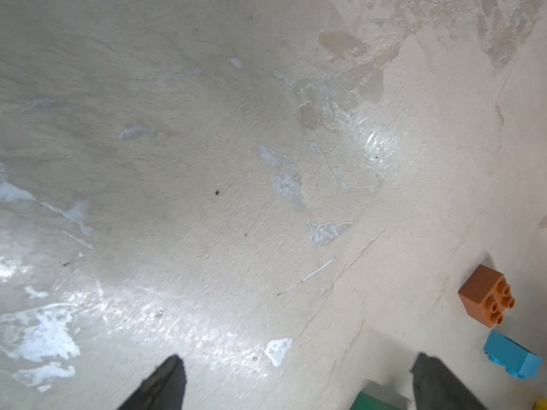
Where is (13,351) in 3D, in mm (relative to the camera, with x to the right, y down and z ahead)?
(-99, 53, 131)

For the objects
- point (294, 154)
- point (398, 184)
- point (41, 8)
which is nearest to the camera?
point (41, 8)

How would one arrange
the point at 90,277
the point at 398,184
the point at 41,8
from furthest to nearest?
the point at 398,184, the point at 90,277, the point at 41,8

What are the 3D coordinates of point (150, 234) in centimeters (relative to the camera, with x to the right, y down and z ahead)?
(-5.2, 1.2, 13.9)

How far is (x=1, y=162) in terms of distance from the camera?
117 millimetres

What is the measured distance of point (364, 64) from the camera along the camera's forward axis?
0.158m

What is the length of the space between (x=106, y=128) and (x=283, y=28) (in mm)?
85

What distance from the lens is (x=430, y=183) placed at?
193 millimetres

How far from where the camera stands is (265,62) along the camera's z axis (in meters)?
0.140

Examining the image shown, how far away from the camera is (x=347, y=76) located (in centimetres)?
15.6

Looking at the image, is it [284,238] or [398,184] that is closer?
[284,238]

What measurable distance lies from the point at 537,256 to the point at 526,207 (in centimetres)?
5.7

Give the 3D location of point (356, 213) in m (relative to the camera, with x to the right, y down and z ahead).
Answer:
(0.049, 0.005, 0.177)

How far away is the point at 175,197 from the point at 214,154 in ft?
0.080

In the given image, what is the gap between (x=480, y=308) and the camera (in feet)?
0.710

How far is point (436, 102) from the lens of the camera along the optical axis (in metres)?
0.181

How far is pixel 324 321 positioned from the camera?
0.606 ft

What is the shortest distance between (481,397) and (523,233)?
0.152 meters

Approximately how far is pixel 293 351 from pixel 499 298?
16.9 cm

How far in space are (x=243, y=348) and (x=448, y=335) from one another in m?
0.172

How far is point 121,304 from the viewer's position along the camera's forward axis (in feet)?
0.463

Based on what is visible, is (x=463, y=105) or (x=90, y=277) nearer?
(x=90, y=277)

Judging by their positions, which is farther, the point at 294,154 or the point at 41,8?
the point at 294,154
